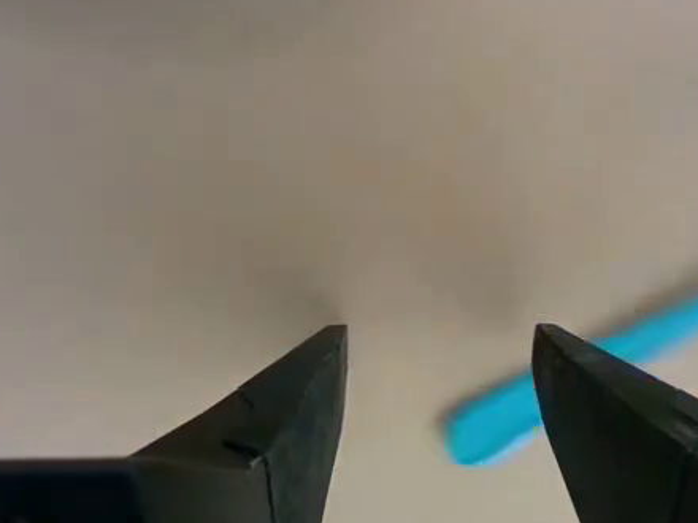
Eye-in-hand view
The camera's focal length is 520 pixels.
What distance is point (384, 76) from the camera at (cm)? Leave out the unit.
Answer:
8.6
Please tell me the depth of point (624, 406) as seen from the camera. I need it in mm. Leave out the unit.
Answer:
69
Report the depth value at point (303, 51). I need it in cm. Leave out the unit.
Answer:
8.4
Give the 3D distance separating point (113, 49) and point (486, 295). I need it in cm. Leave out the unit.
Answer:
8.2
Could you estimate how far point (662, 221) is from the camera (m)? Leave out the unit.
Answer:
0.103
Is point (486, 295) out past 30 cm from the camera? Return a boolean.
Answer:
False
